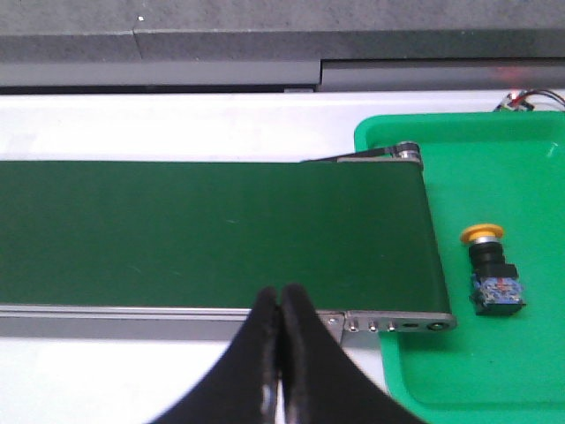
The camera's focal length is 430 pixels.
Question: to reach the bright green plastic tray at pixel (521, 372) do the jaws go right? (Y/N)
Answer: Y

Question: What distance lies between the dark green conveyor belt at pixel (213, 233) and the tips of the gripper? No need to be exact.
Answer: 10 inches

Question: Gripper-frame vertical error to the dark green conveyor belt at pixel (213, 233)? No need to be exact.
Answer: 3 inches down

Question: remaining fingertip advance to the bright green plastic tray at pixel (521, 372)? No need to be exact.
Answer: 7 inches

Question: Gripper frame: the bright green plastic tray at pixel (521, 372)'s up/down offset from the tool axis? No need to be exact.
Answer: 7 inches down

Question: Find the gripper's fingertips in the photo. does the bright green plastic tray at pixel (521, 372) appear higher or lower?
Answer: lower

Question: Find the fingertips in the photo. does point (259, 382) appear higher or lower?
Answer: lower

